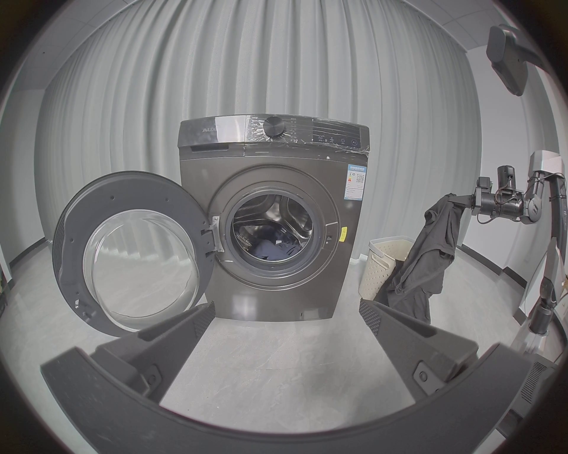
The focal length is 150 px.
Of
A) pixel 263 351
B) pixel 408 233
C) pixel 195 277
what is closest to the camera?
pixel 195 277

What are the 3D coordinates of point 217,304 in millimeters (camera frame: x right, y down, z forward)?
(-295, 351, 612)

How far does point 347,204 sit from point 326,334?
23.18 inches

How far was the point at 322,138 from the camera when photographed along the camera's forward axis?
1.273ft

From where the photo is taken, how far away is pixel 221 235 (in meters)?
0.499

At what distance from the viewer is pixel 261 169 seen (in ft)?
1.403

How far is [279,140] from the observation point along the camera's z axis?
15.14 inches

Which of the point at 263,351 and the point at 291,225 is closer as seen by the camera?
the point at 263,351

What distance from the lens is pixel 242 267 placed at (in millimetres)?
545

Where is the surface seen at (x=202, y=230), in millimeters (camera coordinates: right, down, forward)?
(-244, 13, 430)

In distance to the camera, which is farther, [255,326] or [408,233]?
[408,233]

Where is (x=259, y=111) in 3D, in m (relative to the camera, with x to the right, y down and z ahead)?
(-0.141, -0.690, 0.782)

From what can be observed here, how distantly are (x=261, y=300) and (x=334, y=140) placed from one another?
63.9cm

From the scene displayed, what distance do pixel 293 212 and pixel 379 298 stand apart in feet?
1.941

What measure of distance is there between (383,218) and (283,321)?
1018mm

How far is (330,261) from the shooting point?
0.545 metres

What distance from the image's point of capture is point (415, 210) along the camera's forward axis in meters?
1.092

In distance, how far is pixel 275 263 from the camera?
2.016 feet

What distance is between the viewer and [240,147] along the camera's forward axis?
15.42 inches

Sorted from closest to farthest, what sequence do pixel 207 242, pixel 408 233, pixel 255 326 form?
pixel 207 242
pixel 255 326
pixel 408 233

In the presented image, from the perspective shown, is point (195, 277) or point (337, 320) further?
point (337, 320)

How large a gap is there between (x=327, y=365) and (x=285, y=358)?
173mm

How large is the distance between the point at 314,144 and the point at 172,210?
41.2cm
